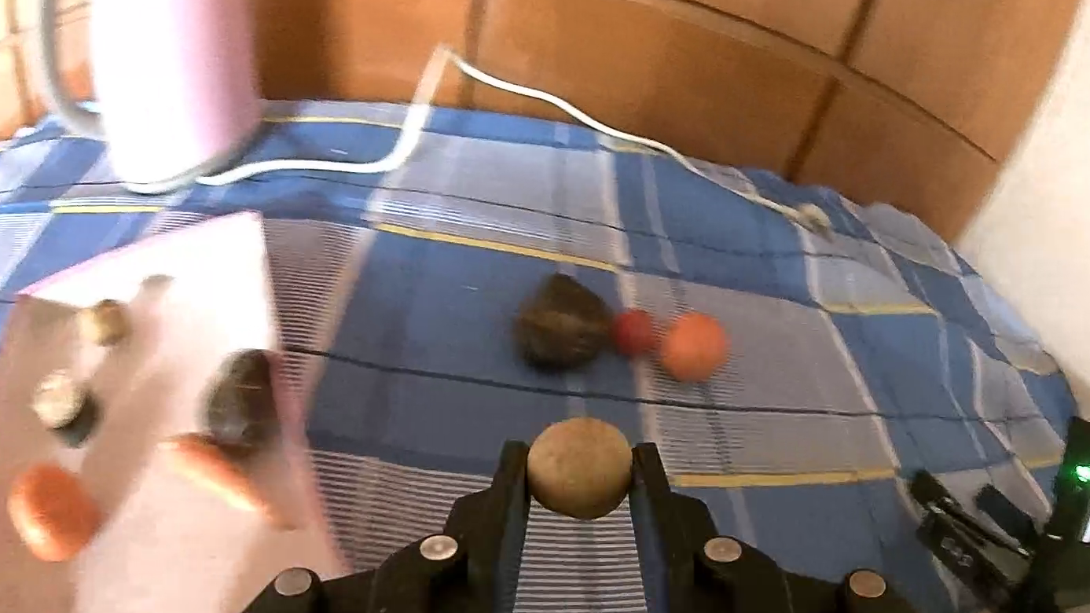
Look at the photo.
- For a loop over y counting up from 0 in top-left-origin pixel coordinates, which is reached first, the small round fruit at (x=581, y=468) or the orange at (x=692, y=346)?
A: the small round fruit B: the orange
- B: the orange
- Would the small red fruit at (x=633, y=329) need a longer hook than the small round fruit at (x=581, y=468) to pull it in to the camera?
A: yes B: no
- A: yes
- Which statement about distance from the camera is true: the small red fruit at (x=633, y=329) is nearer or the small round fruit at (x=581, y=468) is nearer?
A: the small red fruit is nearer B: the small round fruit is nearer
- B: the small round fruit is nearer
